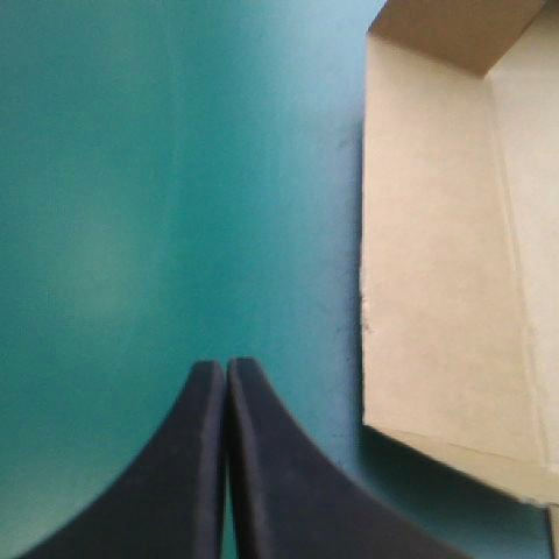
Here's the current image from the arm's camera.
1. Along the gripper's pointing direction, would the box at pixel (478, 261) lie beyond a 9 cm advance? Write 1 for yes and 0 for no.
1
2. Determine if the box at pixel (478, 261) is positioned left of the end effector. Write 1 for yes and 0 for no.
0
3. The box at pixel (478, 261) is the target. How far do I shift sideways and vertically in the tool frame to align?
15.2 cm to the right, 5.5 cm down
